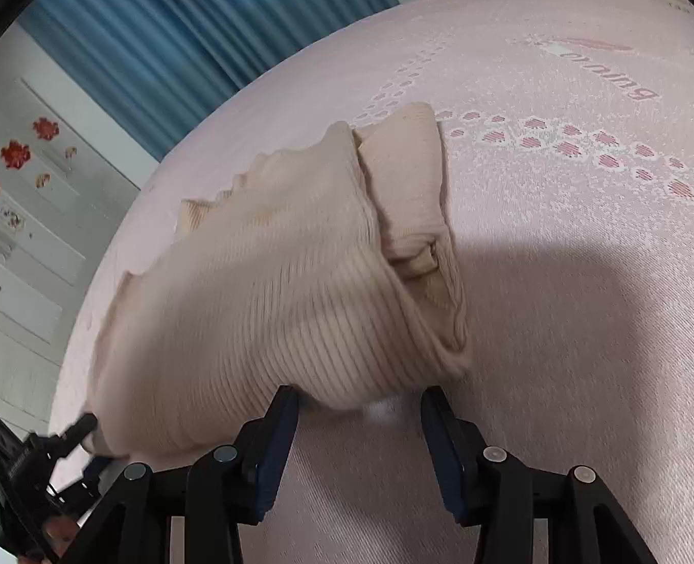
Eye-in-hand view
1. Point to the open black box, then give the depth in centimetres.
I can't spot any open black box.
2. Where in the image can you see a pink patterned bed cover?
(584, 324)
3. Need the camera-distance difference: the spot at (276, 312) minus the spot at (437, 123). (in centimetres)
-6.2 centimetres
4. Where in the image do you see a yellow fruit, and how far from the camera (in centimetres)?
The camera can't see the yellow fruit from here.
